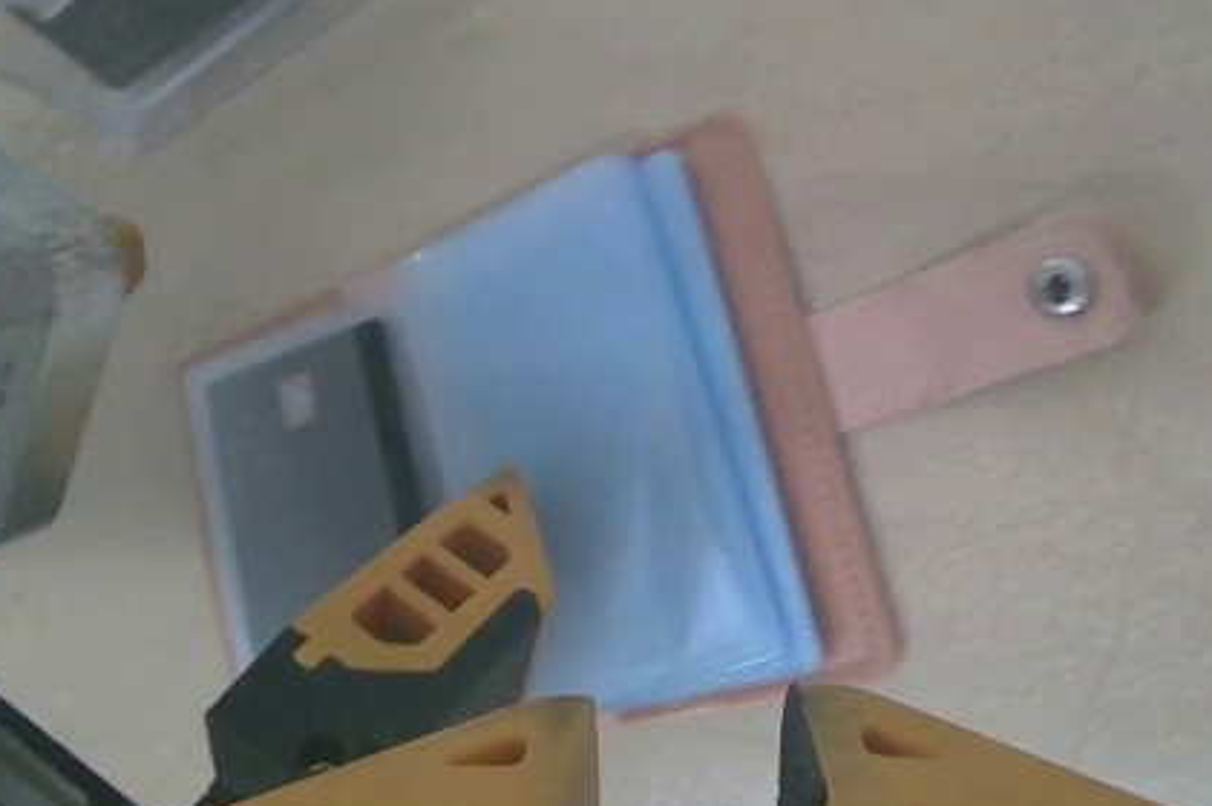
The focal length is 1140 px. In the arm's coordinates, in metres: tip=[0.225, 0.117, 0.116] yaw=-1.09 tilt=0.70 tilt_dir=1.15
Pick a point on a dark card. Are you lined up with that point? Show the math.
Dark card: at (318, 447)
Where the gripper would land if lowered straight down: (1001, 572)
Gap right in the image ≈ -0.150 m
Gap up in the image ≈ 0.019 m
Image right, in the arm's axes = (cos(yaw), sin(yaw)) = (cos(-1.09), sin(-1.09)) = (0.462, -0.887)
Image up, in the arm's axes = (-sin(yaw), cos(yaw)) = (0.887, 0.462)
Move = gap right * image right + gap up * image up = -0.150 * (0.462, -0.887) + 0.019 * (0.887, 0.462) = (-0.052, 0.142) m
Target = tip + move = (0.225, 0.117) + (-0.052, 0.142) = (0.173, 0.259) m
Length of the move = sqrt((-0.052)^2 + 0.142^2) = 0.151 m
Lined up (within 0.02 m)? 0.151 >= 0.02, so no
